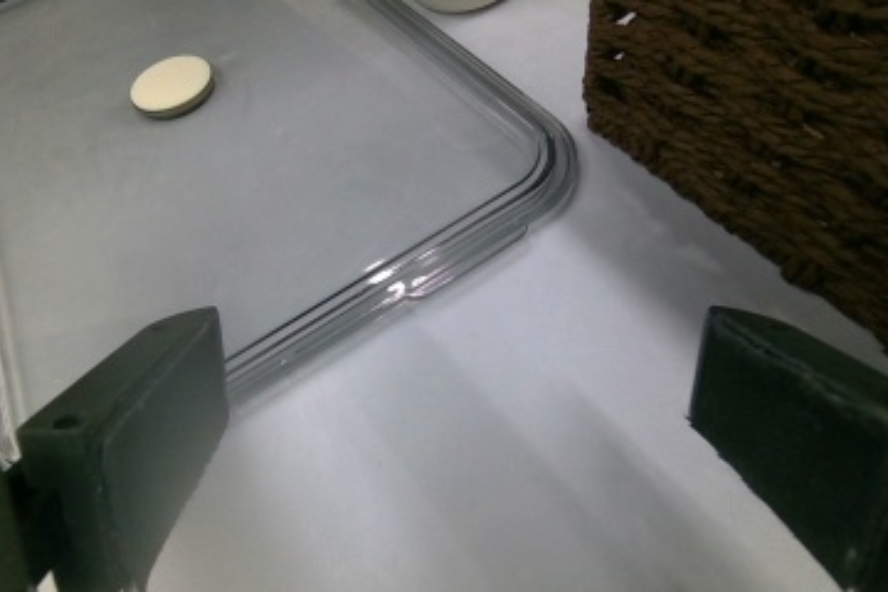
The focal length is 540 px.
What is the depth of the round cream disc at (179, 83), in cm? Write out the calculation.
Real size: about 3.4 cm
Edge pixels: (136, 105), (211, 68)
Apparent size = sqrt((211 - 136)^2 + (105 - 68)^2) = 84 px
Depth = focal length * real size / apparent size = 540 * 3.4 / 84 = 21.9 cm
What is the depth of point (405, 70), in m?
0.212
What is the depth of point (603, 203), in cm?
16.4
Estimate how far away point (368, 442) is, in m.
0.136
